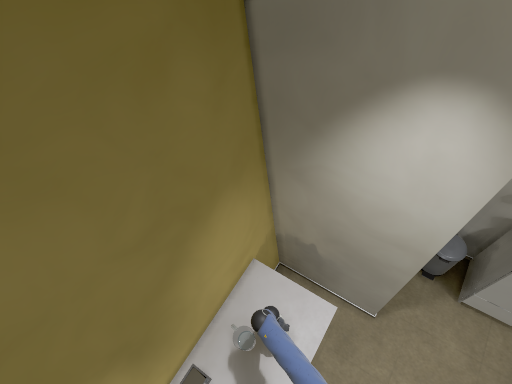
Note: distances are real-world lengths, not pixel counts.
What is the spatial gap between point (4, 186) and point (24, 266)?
0.673 feet

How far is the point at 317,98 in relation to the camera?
103.6cm

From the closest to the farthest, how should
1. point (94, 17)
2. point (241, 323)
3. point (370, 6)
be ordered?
point (94, 17) < point (370, 6) < point (241, 323)

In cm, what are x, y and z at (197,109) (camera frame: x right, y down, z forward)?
(-18.2, -25.7, 93.5)

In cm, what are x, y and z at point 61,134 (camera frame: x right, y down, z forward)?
(-39.8, -11.8, 61.4)

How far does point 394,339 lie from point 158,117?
7.899ft

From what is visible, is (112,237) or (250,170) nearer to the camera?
(112,237)

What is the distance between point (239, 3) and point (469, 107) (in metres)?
0.704

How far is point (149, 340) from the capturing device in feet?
4.203

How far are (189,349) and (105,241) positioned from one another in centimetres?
117.2

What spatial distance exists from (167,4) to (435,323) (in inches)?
107.08

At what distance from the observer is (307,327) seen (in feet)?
5.715

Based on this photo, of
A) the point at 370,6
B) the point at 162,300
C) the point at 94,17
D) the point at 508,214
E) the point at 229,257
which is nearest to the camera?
the point at 94,17

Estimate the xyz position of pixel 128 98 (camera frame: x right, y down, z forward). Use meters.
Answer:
(-0.302, -0.222, 0.712)

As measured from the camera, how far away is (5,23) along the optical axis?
1.545 ft

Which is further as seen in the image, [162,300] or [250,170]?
[250,170]

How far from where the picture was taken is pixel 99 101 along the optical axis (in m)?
0.654

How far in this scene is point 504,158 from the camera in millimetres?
824

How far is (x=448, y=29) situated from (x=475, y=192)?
0.539 meters

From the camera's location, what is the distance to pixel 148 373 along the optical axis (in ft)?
4.603

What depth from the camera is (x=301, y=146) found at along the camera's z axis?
1285 mm

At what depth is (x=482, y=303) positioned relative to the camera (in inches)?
86.18

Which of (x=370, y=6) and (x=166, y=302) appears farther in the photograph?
(x=166, y=302)
